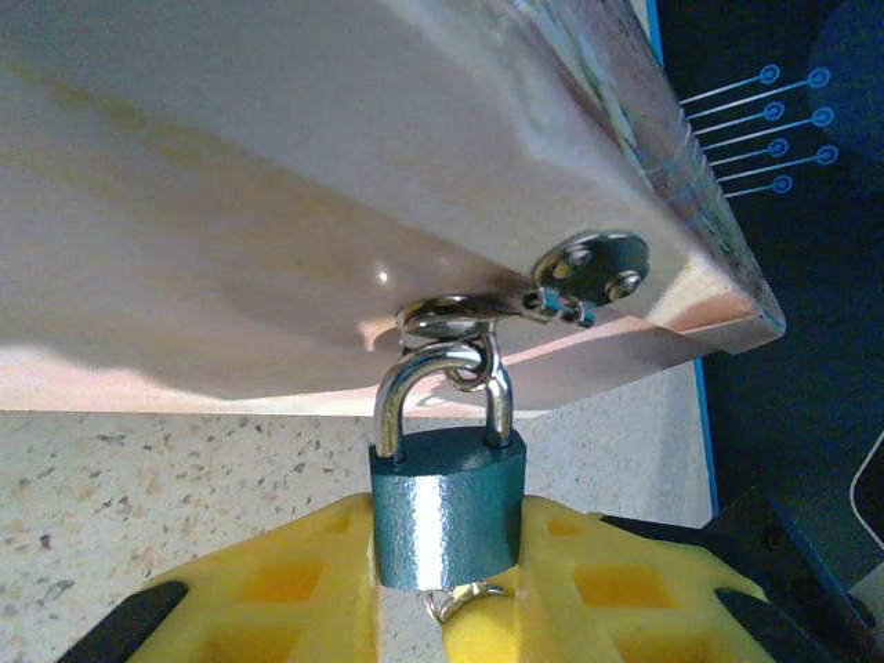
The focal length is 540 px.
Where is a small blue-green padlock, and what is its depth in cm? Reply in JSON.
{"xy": [449, 484], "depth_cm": 7.9}
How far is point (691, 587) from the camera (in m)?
0.063
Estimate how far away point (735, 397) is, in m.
0.595
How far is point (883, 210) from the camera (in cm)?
49.7
